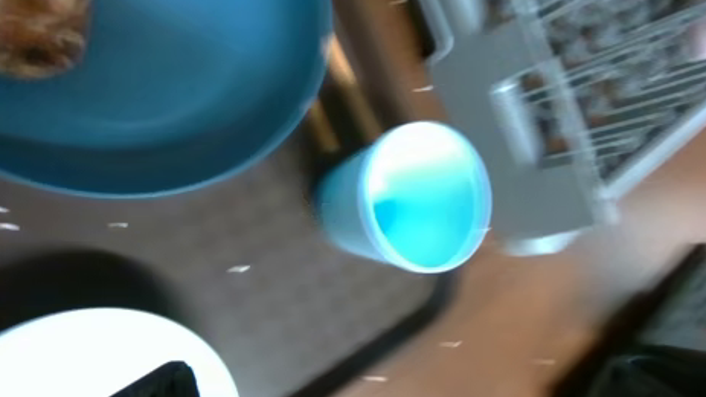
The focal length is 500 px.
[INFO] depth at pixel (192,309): 27.5 cm
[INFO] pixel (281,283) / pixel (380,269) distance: 6.8 cm
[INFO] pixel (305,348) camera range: 29.9 cm
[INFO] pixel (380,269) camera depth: 32.8 cm
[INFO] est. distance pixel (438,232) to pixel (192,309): 14.1 cm
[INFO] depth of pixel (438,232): 28.3 cm
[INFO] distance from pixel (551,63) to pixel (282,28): 15.8 cm
